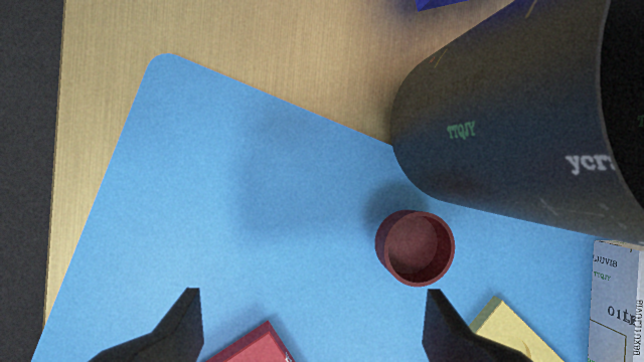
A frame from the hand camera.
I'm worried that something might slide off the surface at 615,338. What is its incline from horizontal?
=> 90 degrees
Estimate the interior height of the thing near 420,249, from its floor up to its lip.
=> 1.4 cm
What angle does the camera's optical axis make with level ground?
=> 79 degrees
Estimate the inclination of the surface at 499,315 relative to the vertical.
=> 89 degrees
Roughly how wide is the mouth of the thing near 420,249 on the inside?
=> 3.7 cm
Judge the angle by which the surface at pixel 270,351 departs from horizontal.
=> 0 degrees
